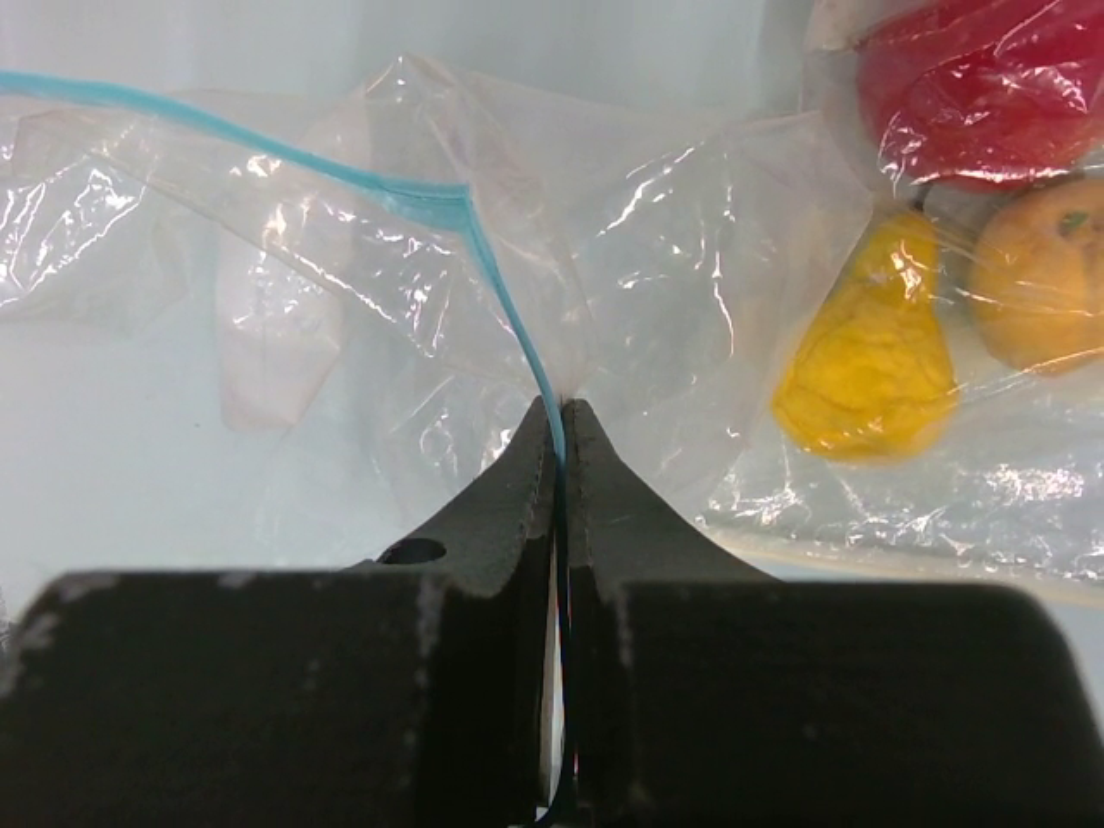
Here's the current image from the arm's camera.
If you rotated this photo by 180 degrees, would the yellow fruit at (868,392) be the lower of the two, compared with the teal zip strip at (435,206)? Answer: No
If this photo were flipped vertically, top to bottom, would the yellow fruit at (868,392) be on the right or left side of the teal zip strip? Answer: Right
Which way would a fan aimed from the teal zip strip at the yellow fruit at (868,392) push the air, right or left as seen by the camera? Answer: Right
